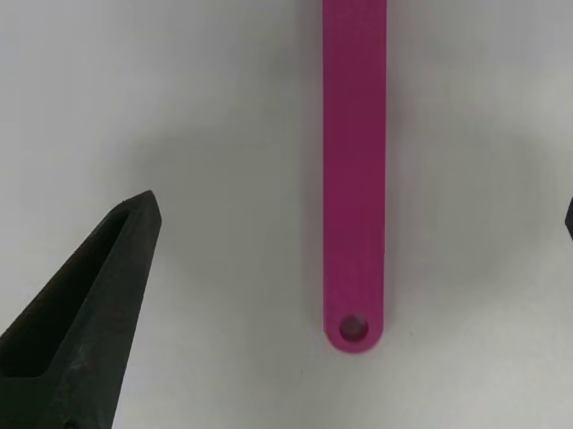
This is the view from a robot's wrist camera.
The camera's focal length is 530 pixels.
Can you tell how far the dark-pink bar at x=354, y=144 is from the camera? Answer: Close to 15.2 cm.
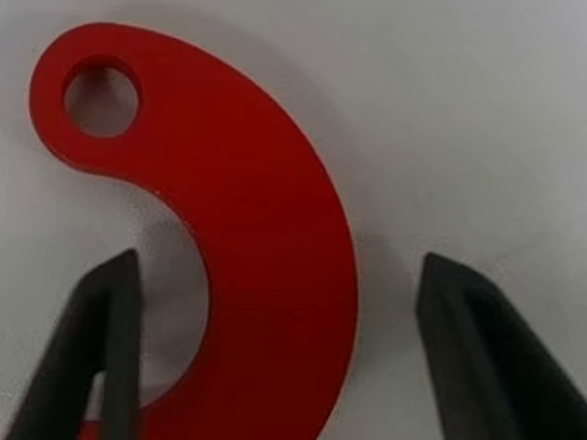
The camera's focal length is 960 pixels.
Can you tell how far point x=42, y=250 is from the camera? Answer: Close to 12.6 cm.
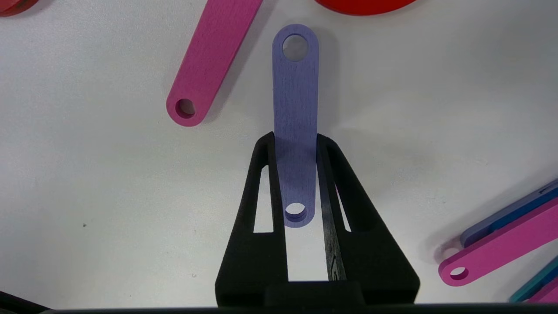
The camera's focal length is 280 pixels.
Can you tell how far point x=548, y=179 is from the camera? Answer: Close to 13.9 cm.
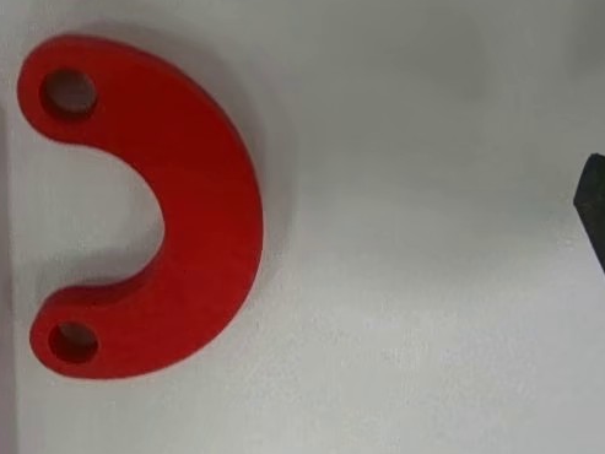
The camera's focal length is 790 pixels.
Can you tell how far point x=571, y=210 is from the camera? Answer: Close to 15.2 cm.
